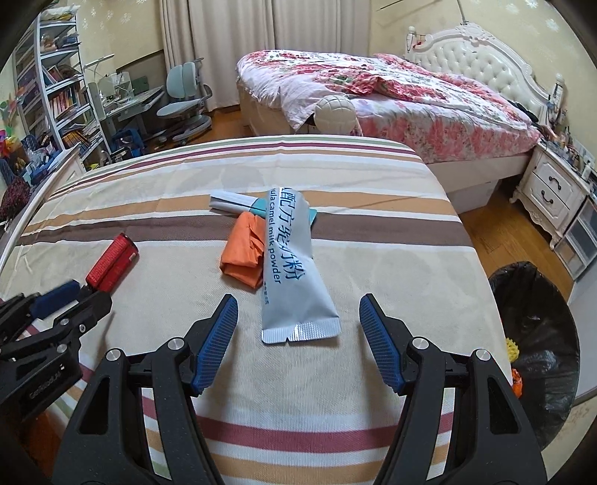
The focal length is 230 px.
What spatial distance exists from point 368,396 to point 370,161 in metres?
0.230

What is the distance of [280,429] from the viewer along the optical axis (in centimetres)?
8.4

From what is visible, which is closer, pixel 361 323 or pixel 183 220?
pixel 361 323

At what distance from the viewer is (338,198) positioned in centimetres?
19.5

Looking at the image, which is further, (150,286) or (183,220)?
(183,220)

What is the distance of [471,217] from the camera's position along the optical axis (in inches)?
41.87

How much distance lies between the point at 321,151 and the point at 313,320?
0.204m

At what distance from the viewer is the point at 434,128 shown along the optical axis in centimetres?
55.1

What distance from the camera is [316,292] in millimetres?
120

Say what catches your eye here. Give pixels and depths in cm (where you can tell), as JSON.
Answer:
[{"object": "black bag", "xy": [533, 335]}, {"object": "floral bed", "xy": [391, 100], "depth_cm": 50.1}, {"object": "red bottle", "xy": [112, 261], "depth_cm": 13.6}, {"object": "silver milk-powder sachet", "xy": [289, 261], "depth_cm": 12.4}, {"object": "white nightstand", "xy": [552, 190]}, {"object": "desk chair", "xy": [184, 97], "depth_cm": 177.6}]

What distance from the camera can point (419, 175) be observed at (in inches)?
8.97

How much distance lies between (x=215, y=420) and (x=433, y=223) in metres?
0.212

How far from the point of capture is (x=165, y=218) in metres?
0.189

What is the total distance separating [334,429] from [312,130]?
0.533 meters

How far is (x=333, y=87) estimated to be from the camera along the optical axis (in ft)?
1.572

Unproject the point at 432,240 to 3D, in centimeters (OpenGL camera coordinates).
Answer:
(10.6, 0.0, -16.2)

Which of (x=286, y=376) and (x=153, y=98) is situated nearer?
(x=286, y=376)

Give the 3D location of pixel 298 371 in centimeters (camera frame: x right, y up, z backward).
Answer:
(0.0, -6.7, -10.6)
